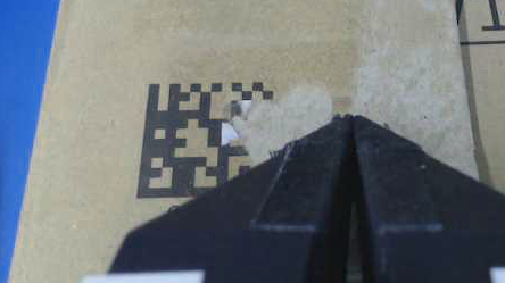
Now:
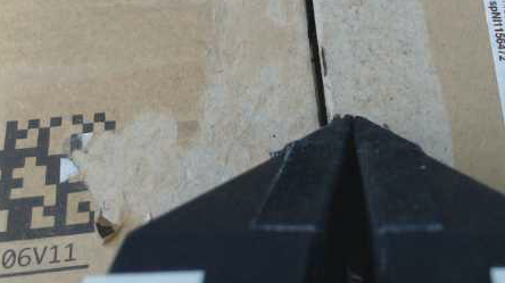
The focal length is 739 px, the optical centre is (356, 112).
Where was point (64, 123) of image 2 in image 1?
[224, 89]
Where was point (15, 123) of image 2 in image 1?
[177, 86]
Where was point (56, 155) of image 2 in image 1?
[217, 119]
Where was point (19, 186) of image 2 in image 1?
[183, 146]
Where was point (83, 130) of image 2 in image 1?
[242, 97]
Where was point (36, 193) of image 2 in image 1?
[199, 154]
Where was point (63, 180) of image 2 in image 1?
[224, 143]
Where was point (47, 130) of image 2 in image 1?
[208, 94]
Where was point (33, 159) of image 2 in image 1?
[195, 121]
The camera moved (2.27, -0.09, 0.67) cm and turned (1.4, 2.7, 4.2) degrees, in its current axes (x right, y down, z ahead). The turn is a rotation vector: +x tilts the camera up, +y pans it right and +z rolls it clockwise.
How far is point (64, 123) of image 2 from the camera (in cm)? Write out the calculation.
Match in image 1: (224, 89)
Lens distortion: small
With the camera's turn undone = (224, 89) rotated by (-1.4, -2.7, -4.2) degrees = (187, 118)
Disparity in x = 187 − 64 = 123 px
Pixels from centre = 187 − 356 = -169 px
Depth = (focal length × move right − pixels from centre × move ahead) ÷ disparity = (739 × 2.27 − (-169) × 0.67) ÷ 123 = (1677.53 − (-113.23)) ÷ 123 = 1790.76 ÷ 123 = 14.6 cm
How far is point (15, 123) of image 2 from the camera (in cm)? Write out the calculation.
Match in image 1: (177, 86)
Lens distortion: small
With the camera's turn undone = (177, 86) rotated by (-1.4, -2.7, -4.2) degrees = (139, 118)
Disparity in x = 139 − 15 = 124 px
Pixels from centre = 139 − 356 = -217 px
Depth = (focal length × move right − pixels from centre × move ahead) ÷ disparity = (739 × 2.27 − (-217) × 0.67) ÷ 124 = (1677.53 − (-145.39)) ÷ 124 = 1822.92 ÷ 124 = 14.7 cm
